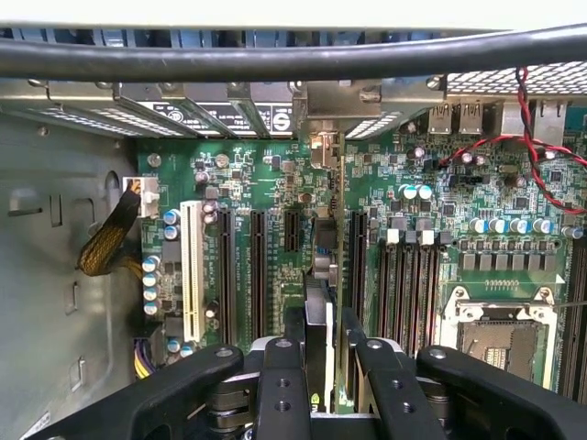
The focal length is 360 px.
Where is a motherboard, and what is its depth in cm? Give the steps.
Pixel: (457, 251)
Edges: (142, 236), (570, 266)
Apparent size = sqrt((570 - 142)^2 + (266 - 236)^2) = 429 px
Real size ≈ 27.4 cm
Distance from the camera = focal length * real size / apparent size = 360 * 27.4 / 429 = 23.0 cm
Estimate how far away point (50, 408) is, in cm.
15.5
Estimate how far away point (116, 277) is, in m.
0.211
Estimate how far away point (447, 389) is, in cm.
9.7
